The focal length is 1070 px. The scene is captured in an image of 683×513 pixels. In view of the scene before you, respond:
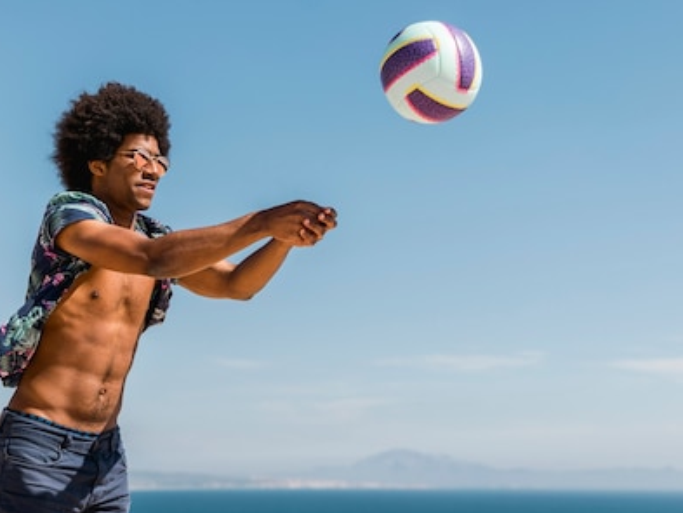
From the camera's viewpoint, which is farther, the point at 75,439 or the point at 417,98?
the point at 417,98

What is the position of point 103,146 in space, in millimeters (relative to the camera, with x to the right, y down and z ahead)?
(-898, -413, 4026)

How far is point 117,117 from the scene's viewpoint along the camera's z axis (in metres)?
4.05

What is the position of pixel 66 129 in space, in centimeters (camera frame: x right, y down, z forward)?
(-107, -50, 417)

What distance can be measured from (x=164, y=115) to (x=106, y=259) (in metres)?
1.03

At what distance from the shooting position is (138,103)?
4125 millimetres

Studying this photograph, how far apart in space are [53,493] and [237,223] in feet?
3.76

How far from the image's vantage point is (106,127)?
4026mm

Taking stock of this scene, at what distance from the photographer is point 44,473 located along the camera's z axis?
11.6 feet

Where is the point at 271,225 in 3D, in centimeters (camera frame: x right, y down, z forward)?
(-21, -9, 319)

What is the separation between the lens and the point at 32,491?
353 centimetres

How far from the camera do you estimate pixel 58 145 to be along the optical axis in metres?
4.21

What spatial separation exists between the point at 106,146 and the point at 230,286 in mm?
703

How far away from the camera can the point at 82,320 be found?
3.70 meters

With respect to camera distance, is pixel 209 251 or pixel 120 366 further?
pixel 120 366

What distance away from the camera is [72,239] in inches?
138

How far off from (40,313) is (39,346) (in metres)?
0.14

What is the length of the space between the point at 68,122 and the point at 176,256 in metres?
1.21

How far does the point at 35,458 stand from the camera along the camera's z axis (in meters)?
3.54

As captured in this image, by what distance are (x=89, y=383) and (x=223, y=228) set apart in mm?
863
